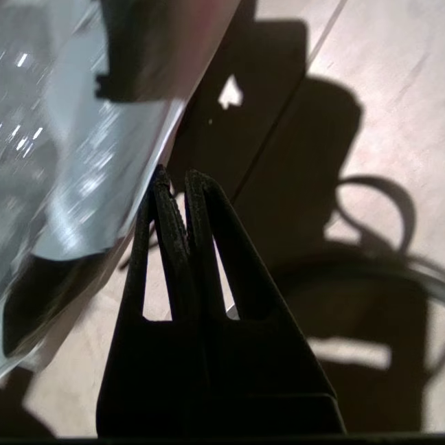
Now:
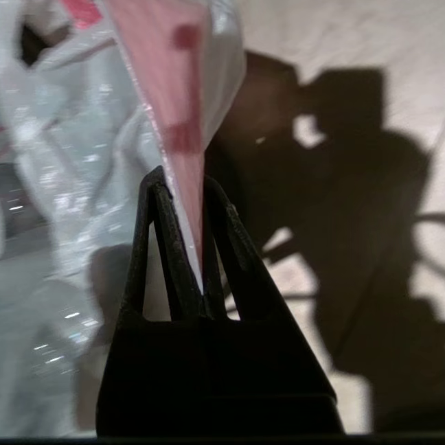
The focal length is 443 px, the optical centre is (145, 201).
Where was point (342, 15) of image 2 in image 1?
out of view
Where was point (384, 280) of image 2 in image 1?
[280, 136]
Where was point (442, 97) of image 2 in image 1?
out of view
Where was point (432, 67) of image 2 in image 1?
out of view
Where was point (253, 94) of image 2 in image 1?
out of view
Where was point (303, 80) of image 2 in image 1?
out of view
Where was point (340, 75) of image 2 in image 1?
out of view
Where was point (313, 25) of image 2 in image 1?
out of view
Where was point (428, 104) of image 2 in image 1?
out of view
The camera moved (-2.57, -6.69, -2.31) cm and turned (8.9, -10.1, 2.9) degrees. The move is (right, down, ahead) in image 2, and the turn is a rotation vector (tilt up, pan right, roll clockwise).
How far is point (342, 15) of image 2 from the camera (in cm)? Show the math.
In image 1: out of view, so can't triangulate
Estimated depth ≈ 33.8 cm
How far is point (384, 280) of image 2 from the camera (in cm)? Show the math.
In image 1: (280, 136)
Lens distortion: small
Corrected for the turn = (280, 136) rotated by (-8.9, 10.1, -2.9) degrees = (367, 194)
Disparity in y = 194 - 280 = -86 px
Pixels from centre = 194 - 201 = -7 px
Depth = (focal length * move down - pixels from centre * move ahead) / disparity = (443 * (-6.69) - (-7) * (-2.31)) / (-86) = (-2963.67 - 16.17) / (-86) = -2979.84 / (-86) = 34.6 cm
